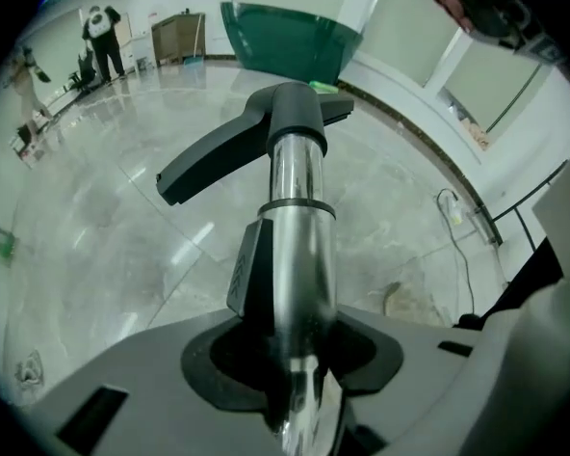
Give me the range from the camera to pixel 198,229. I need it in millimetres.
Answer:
224mm
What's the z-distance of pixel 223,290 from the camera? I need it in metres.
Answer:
0.193m
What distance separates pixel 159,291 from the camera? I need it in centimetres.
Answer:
16.9cm
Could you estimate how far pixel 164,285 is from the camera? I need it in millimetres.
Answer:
175mm
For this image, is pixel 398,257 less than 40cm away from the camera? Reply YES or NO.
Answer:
YES
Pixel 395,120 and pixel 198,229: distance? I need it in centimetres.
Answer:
183.1cm
